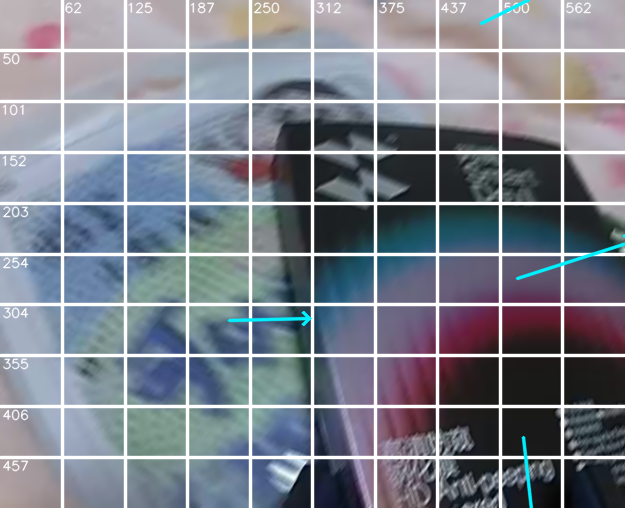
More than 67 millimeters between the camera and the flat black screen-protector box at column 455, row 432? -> yes
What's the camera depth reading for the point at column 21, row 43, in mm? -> 186 millimeters
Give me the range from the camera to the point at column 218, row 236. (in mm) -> 160 millimeters
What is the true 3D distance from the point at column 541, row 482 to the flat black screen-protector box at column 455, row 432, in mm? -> 24 millimeters
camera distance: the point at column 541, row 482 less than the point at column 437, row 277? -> yes
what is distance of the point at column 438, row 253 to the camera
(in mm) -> 147 millimeters
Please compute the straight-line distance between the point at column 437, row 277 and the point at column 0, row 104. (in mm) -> 160 millimeters
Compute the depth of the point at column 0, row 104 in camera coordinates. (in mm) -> 174 millimeters
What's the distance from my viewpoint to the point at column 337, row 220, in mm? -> 148 millimeters
